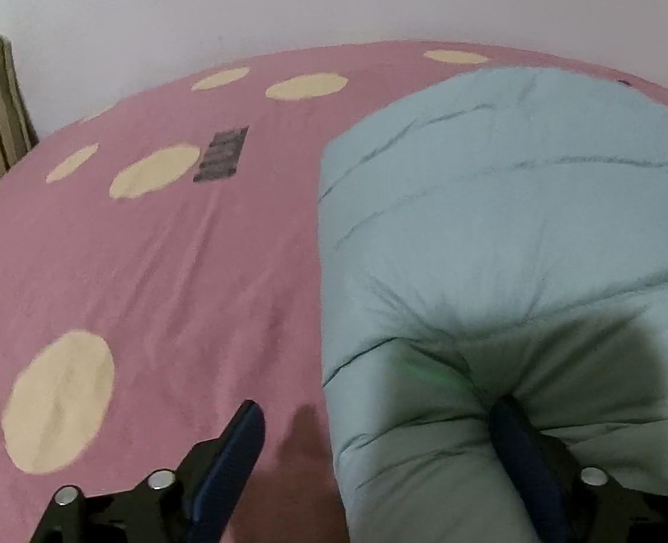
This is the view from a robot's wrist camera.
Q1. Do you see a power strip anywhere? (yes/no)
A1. No

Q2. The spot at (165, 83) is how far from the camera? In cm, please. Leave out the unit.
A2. 65.5

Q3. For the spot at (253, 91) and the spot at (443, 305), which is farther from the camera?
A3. spot at (253, 91)

